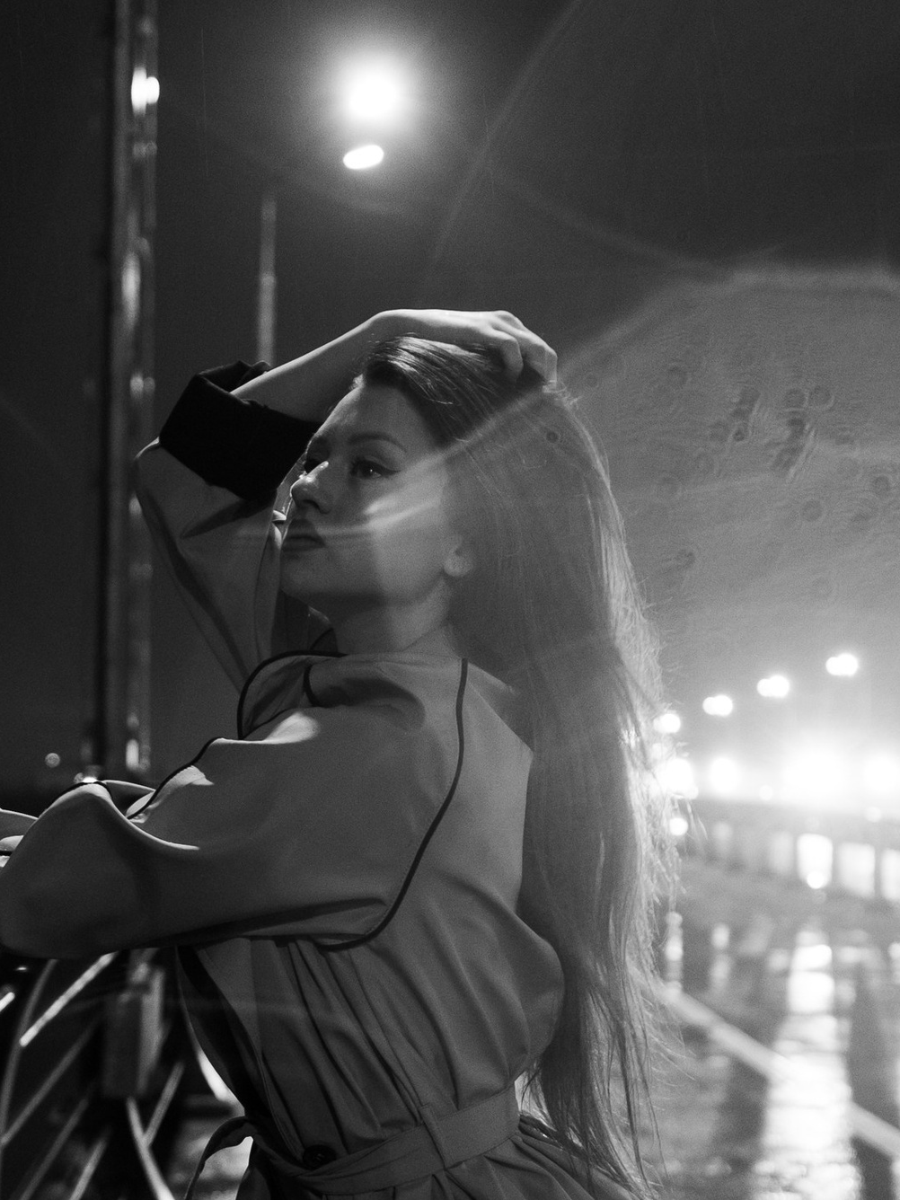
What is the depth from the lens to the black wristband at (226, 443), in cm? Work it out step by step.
Edges: (182, 391), (293, 464)
Actual size parallel to the image plane: about 11.2 cm
Size in the image = sqrt((293 - 182)^2 + (464 - 391)^2) = 133 px
Focal length: about 2300 px
Distance = focal length * actual size / size in the image = 2300 * 11.2 / 133 = 193.7 cm
